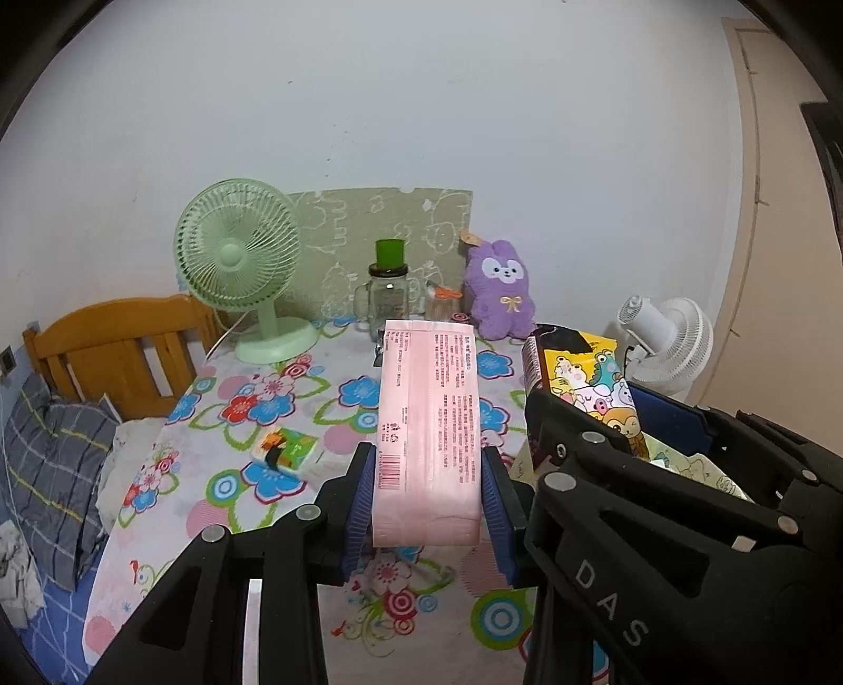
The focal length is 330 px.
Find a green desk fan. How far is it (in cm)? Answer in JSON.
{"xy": [235, 243], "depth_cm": 38.0}
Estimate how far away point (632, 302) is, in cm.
68.7
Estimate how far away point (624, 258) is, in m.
0.743
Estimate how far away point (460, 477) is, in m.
0.111
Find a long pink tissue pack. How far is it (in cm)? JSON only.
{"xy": [425, 500], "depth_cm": 10.7}
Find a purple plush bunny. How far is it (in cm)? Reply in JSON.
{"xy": [496, 274], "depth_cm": 61.8}
